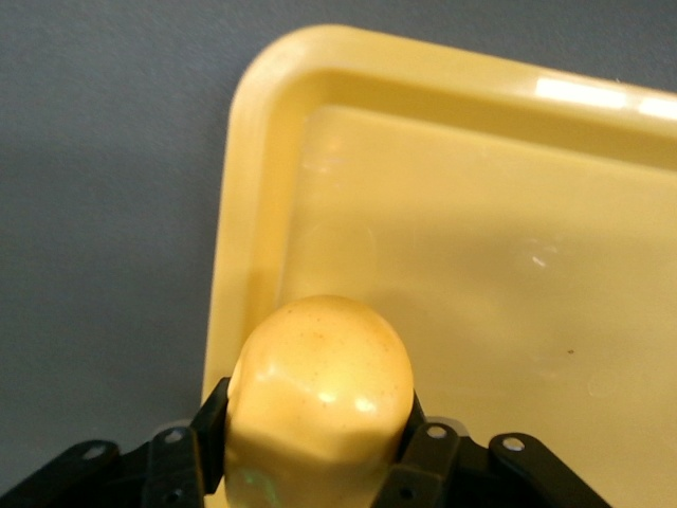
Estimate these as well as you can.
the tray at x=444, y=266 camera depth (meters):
0.192
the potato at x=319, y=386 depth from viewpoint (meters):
0.116
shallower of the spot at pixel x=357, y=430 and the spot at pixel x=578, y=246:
spot at pixel x=357, y=430
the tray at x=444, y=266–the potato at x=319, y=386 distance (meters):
0.099
